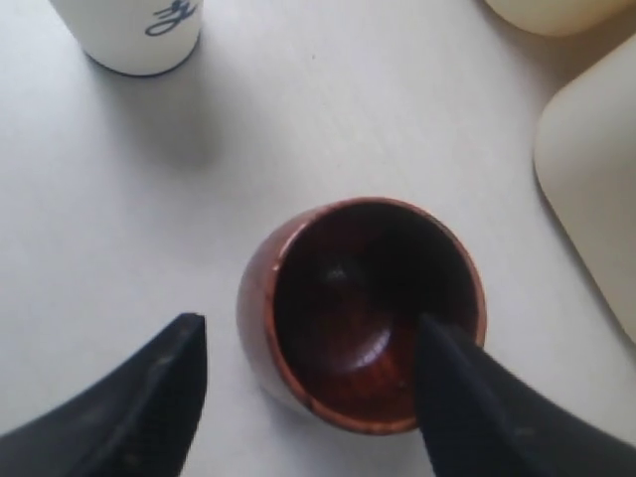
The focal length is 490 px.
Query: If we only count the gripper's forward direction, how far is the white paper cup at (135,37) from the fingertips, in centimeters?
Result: Approx. 8.8 centimeters.
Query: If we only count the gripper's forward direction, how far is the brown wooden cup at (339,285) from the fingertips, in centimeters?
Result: Approx. 7.4 centimeters.
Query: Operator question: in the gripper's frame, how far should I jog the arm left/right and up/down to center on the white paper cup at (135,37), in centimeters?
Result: To center the white paper cup at (135,37) on the tool axis, the gripper moves 6.3 centimeters to the left and 7.1 centimeters up.
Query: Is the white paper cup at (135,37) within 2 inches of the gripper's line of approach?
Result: no
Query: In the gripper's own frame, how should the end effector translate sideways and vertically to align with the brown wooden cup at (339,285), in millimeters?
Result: Go 11 millimeters to the right and 23 millimeters down.
